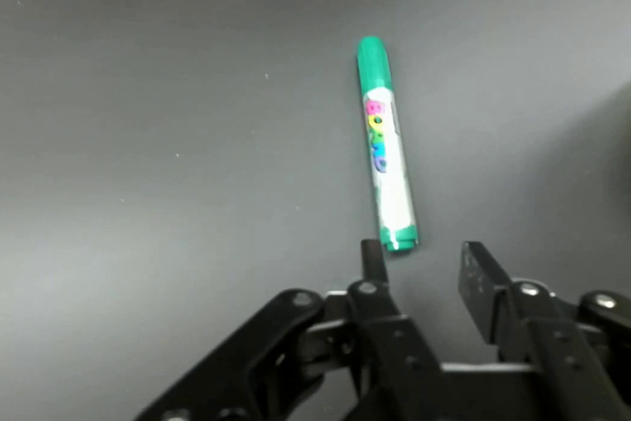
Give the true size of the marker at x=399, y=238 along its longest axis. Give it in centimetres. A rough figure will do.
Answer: Roughly 12 centimetres
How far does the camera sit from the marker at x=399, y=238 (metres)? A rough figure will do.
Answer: Roughly 0.23 metres
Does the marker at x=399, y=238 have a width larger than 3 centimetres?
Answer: No
